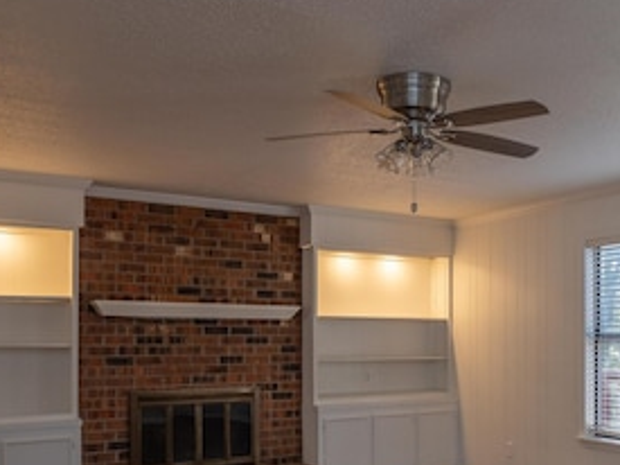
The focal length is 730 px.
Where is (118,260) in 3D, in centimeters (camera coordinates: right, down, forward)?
(-139, 24, 586)

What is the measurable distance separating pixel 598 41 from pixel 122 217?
4.08 meters

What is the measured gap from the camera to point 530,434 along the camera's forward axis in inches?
224

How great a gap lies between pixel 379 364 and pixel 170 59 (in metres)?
4.26

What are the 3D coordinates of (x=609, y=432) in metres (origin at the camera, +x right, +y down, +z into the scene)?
(2.21, 1.47, 5.03)

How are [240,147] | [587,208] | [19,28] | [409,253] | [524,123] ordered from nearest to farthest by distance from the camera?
[19,28] < [524,123] < [240,147] < [587,208] < [409,253]

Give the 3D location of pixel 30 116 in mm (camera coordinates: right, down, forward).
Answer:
(-1327, -542, 3987)

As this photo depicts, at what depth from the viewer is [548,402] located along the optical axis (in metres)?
5.54

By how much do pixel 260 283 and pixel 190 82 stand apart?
122 inches

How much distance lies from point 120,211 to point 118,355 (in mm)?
1082

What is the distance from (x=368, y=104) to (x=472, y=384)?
164 inches

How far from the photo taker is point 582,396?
17.1 ft

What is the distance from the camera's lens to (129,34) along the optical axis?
292cm

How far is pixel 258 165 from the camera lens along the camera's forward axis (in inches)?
193

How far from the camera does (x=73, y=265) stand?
5.54 metres

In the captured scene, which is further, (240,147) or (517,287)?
(517,287)

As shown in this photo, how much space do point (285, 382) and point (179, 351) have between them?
3.09 ft

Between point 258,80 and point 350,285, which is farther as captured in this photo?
point 350,285

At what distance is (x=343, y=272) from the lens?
6820mm

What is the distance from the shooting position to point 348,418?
6104 mm

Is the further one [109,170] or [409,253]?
[409,253]

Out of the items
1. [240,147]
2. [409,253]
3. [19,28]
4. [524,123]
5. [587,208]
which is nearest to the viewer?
[19,28]

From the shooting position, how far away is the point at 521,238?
236 inches
